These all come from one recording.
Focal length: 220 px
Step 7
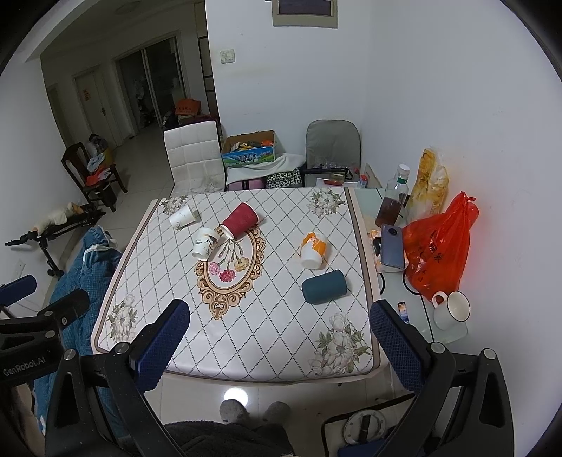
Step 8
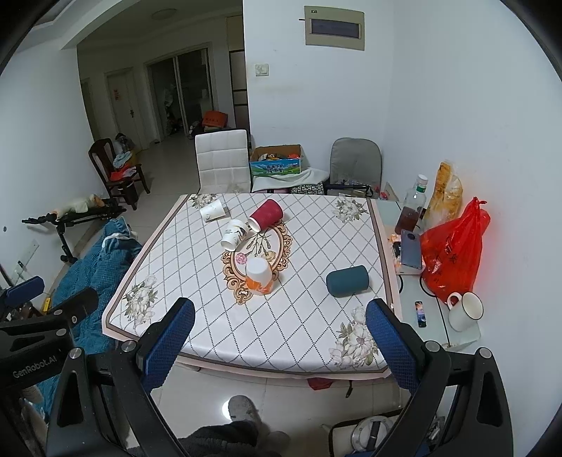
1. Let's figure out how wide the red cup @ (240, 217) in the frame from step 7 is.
11.7 cm
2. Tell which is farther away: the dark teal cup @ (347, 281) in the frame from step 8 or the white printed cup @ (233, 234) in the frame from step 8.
The white printed cup
